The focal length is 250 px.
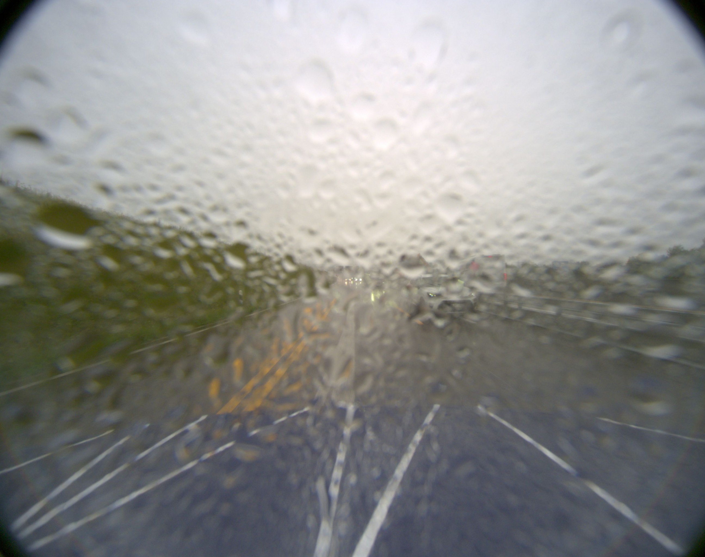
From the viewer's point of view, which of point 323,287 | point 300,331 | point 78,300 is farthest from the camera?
point 323,287

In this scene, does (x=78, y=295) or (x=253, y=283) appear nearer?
(x=78, y=295)

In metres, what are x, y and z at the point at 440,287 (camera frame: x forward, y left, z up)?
(10.28, -3.59, -0.26)

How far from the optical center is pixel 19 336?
6.54m

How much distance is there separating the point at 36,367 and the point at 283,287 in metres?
25.7

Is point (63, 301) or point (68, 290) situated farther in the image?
point (68, 290)

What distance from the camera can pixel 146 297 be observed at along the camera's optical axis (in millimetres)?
11179

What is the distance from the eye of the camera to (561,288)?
596 inches

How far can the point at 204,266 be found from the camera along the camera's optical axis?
65.4ft

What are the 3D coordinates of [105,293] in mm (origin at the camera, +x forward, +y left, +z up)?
(9897, 9916, -490)

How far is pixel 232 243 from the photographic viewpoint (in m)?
36.0

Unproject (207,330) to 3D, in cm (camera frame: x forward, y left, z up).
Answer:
(947, 562, -190)

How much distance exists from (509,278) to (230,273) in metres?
22.6

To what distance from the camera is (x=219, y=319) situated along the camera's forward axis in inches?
396

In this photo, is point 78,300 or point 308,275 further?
point 308,275

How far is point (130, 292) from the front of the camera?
425 inches

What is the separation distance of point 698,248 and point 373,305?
266ft

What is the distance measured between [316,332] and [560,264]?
158 feet

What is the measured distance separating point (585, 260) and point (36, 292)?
9347 centimetres

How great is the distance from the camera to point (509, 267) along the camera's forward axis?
55.0 feet

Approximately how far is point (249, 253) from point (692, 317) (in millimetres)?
41596

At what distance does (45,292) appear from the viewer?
323 inches

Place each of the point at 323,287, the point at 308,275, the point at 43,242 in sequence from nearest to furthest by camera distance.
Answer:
the point at 43,242
the point at 323,287
the point at 308,275
